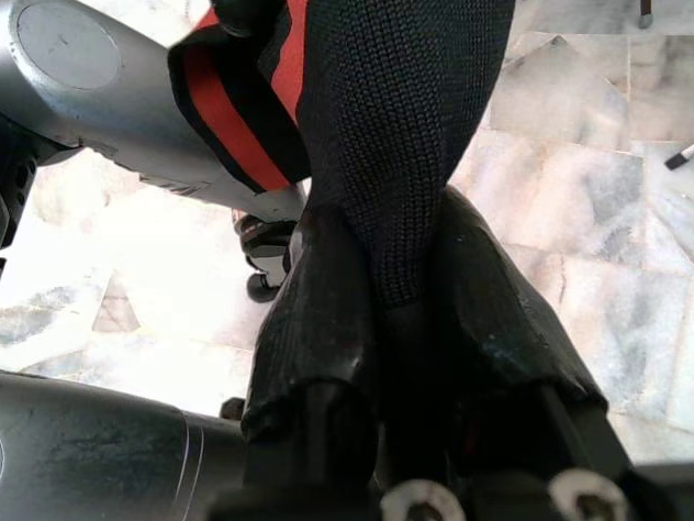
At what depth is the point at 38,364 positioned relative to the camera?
0.869 meters

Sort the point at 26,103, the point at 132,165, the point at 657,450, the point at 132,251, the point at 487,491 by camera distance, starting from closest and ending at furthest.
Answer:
1. the point at 487,491
2. the point at 26,103
3. the point at 132,165
4. the point at 657,450
5. the point at 132,251

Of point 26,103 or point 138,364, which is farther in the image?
point 138,364

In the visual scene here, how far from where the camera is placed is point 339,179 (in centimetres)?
7.3

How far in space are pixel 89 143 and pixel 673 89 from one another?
1183mm

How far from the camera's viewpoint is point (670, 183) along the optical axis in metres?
0.910

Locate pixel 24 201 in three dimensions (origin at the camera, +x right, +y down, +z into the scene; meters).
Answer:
(-0.187, -0.034, 0.256)

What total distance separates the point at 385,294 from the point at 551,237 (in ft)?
3.000

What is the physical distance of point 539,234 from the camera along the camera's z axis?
2.922 feet

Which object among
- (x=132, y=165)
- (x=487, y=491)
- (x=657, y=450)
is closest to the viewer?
(x=487, y=491)

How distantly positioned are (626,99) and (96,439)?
1.158 m

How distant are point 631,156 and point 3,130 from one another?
1.063 m

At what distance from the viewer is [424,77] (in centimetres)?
6.3

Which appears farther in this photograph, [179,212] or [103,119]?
[179,212]

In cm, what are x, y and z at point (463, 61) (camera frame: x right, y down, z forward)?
(1.8, -3.0, 6.7)

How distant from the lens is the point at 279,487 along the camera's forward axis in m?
0.065

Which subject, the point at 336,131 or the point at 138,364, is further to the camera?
the point at 138,364

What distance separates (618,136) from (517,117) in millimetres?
215

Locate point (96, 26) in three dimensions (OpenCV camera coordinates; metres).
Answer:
(-0.139, -0.129, 0.243)

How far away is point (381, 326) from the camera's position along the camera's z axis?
67mm

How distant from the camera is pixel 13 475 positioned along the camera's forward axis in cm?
19.9

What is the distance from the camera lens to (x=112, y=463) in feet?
0.750

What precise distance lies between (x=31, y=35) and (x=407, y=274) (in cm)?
26.0
